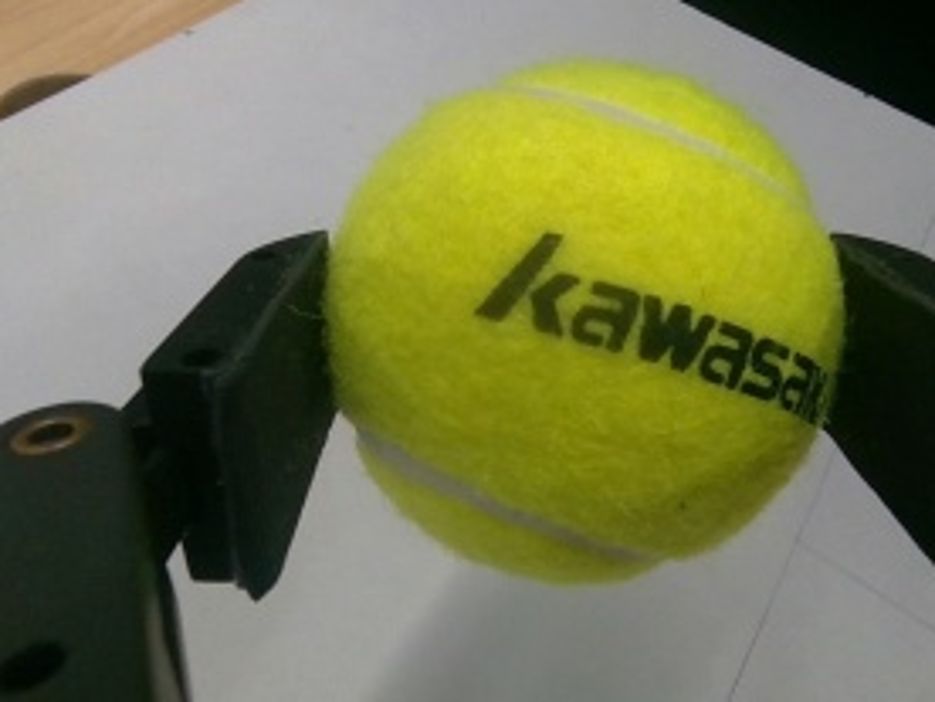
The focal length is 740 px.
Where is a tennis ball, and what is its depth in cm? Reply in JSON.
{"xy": [584, 289], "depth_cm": 6.2}
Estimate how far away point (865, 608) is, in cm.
20.8
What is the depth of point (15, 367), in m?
0.205
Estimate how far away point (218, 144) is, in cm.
27.1
